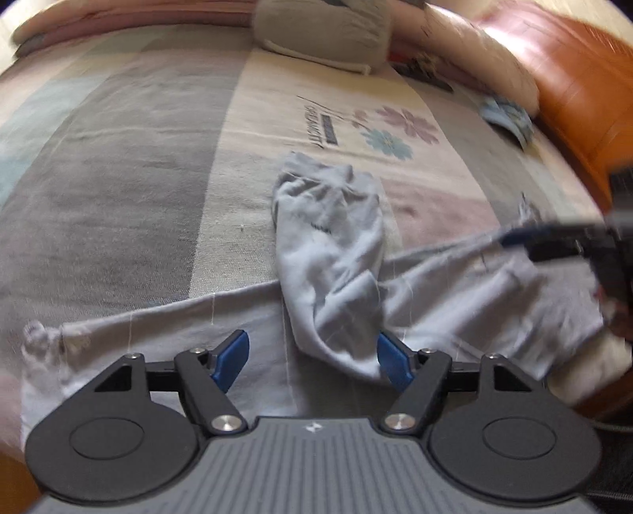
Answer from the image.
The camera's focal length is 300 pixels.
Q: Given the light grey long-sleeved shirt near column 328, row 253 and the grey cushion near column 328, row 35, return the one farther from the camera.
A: The grey cushion.
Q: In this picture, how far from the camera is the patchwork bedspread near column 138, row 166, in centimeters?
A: About 23 centimeters from the camera.
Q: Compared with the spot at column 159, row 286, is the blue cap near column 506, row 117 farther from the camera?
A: Yes.
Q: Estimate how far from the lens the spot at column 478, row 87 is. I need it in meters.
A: Close to 0.75 meters.
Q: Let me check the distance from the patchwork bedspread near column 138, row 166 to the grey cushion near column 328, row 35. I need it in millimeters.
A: ~467 millimeters
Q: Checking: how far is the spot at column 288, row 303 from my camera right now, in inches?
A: 7 inches, roughly.
